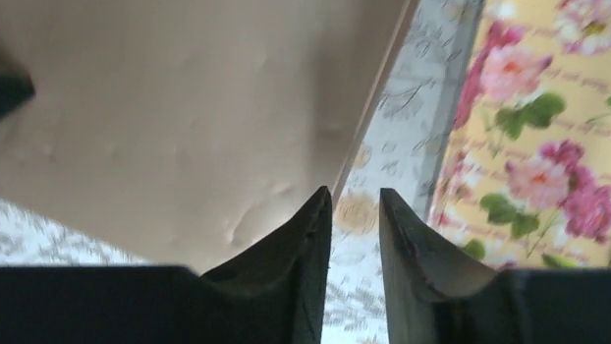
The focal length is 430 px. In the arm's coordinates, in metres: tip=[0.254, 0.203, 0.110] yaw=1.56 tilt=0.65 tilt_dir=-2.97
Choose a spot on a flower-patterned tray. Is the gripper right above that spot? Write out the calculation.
Flower-patterned tray: at (604, 62)
Spot straight below the gripper: (383, 134)
Offset right in the picture ≈ 0.118 m
Offset up in the picture ≈ 0.042 m
Picture right, in the arm's axes = (cos(yaw), sin(yaw)) = (cos(1.56), sin(1.56)) = (0.011, 1.000)
Picture up, in the arm's axes = (-sin(yaw), cos(yaw)) = (-1.000, 0.011)
Move = offset right × picture right + offset up × picture up = 0.118 × (0.011, 1.000) + 0.042 × (-1.000, 0.011) = (-0.041, 0.118) m
Goal = tip + move = (0.254, 0.203) + (-0.041, 0.118) = (0.213, 0.321) m
Length of the move = √((-0.041)² + 0.118²) = 0.125 m
Lined up (within 0.02 m)? 0.125 ≥ 0.02, so no
